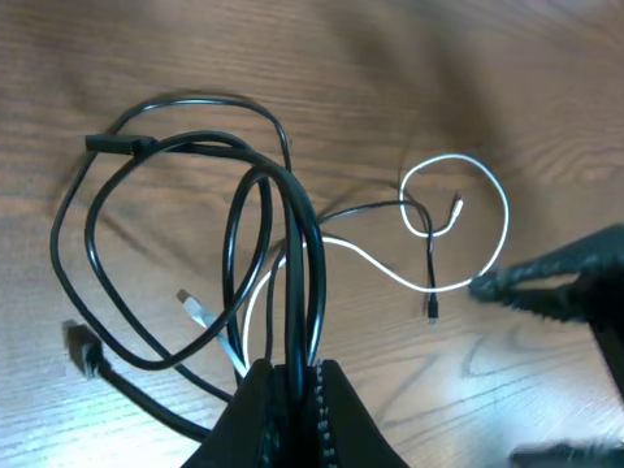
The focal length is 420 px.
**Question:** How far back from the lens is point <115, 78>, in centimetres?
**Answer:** Depth: 29 centimetres.

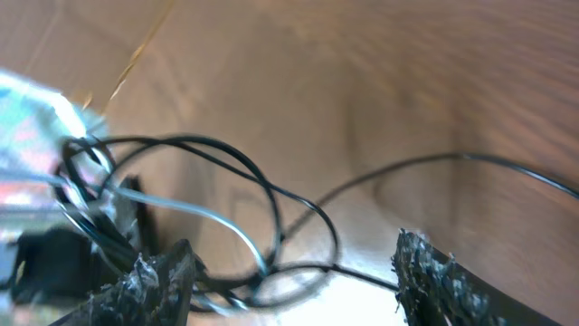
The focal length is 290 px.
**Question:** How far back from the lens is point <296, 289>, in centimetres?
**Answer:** Depth: 30 centimetres.

